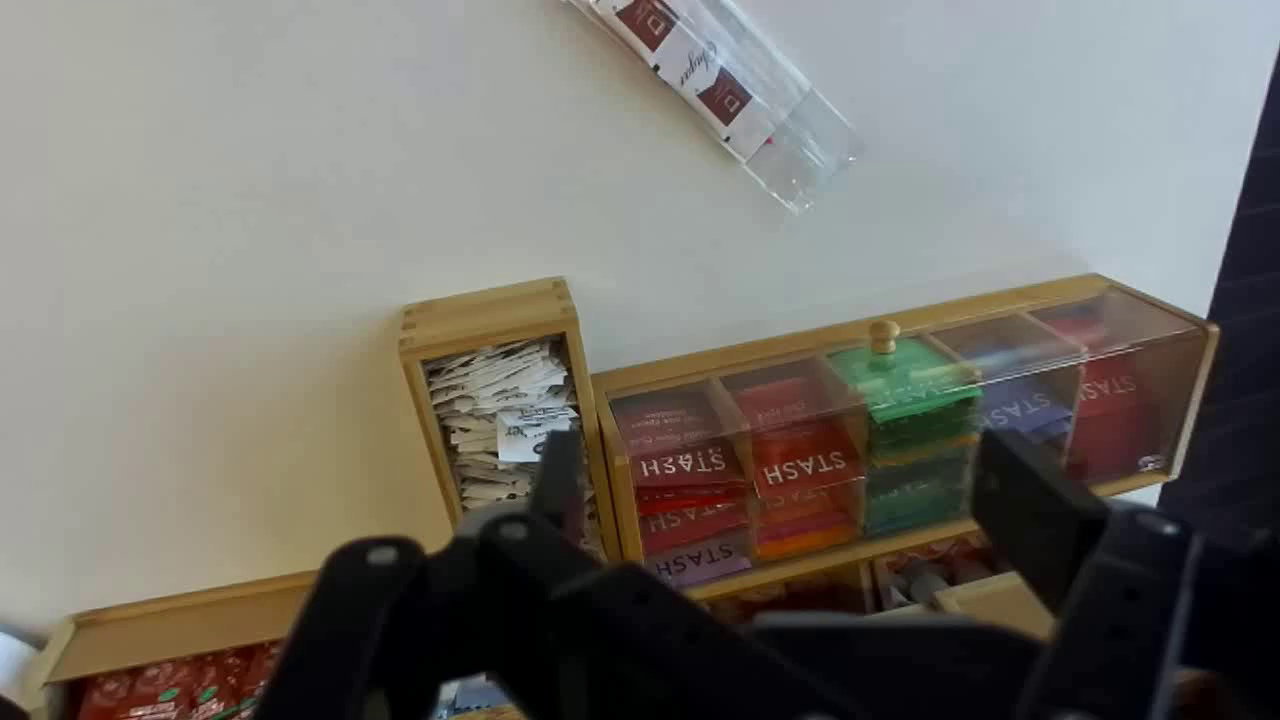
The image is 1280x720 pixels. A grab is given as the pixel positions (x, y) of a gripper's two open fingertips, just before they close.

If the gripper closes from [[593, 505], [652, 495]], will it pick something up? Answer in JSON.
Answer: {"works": true}

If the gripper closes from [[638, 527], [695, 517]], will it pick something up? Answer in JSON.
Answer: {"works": false, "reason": "finger_hits_object"}

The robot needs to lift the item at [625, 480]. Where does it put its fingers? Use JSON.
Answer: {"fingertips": [[592, 495], [648, 481]]}

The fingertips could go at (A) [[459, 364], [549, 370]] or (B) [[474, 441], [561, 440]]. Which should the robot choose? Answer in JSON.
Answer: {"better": "B", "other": "misses"}

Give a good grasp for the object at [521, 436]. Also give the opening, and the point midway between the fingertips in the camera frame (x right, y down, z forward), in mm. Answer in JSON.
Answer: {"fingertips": [[476, 442], [561, 431]], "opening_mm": 44, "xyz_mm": [-65, 37, 379]}

